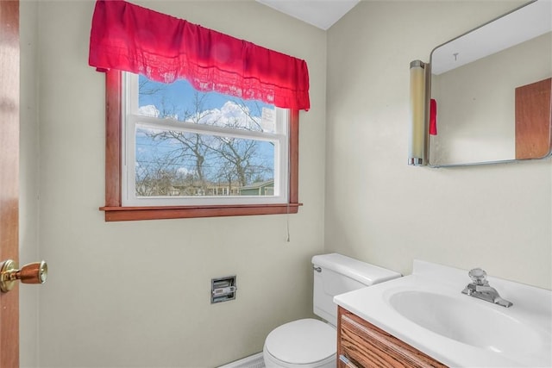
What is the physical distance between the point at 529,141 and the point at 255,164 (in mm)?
1365

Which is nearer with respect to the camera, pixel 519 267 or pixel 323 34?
pixel 519 267

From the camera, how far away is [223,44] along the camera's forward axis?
5.26 feet

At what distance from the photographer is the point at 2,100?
1.94ft

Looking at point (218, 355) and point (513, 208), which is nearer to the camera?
point (513, 208)

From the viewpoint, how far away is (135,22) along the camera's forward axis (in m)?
1.37

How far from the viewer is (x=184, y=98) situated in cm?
162

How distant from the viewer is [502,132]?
1078 mm

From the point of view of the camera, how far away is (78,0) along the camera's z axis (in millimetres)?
1314

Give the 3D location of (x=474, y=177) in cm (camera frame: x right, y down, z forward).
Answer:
(86, -3, 117)

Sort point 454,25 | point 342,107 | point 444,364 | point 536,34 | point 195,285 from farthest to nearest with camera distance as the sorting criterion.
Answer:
point 342,107
point 195,285
point 454,25
point 536,34
point 444,364

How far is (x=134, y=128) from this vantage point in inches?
57.5

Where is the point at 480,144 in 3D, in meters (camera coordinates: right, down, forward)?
(0.86, -0.17, 1.14)

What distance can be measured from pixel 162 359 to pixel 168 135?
1255 millimetres

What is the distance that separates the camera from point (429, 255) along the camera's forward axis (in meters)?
1.34

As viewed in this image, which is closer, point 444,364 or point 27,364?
point 444,364

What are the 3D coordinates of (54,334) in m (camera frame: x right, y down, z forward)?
(-1.04, 0.71, 1.28)

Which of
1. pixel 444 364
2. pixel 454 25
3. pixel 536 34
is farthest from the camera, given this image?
pixel 454 25

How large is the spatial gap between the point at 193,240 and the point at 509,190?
4.97ft

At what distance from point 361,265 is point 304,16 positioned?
5.61 ft

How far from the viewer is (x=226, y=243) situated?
1685mm

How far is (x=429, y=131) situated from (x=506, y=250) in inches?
23.6

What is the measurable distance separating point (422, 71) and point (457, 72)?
16 centimetres
